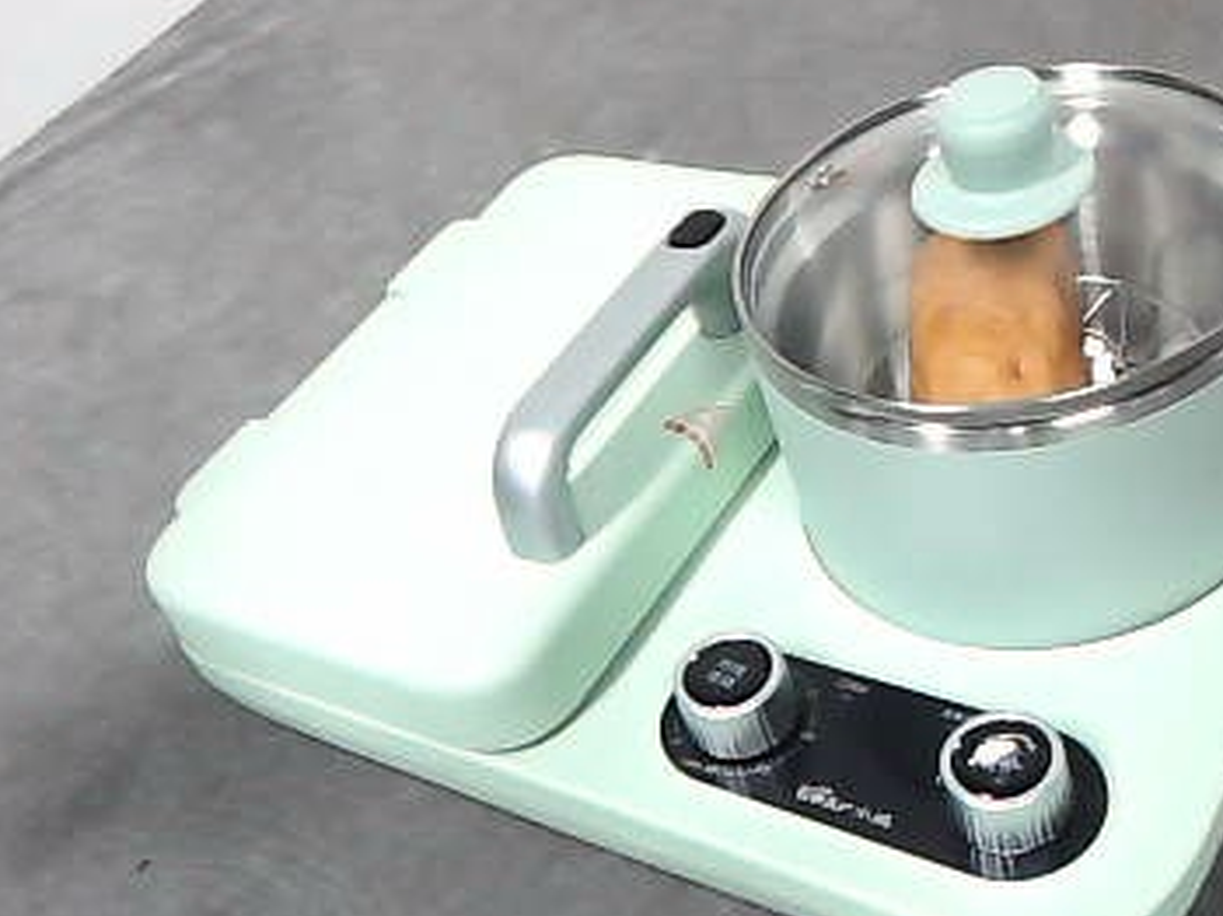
Question: In a top-to-bottom list of what's in the photo, would the knob be placed ahead of the oblong orange-brown potato?
Answer: Yes

Question: If this picture were rotated 90 degrees counterclockwise, which of the knob or the oblong orange-brown potato would be further left?
Answer: The knob

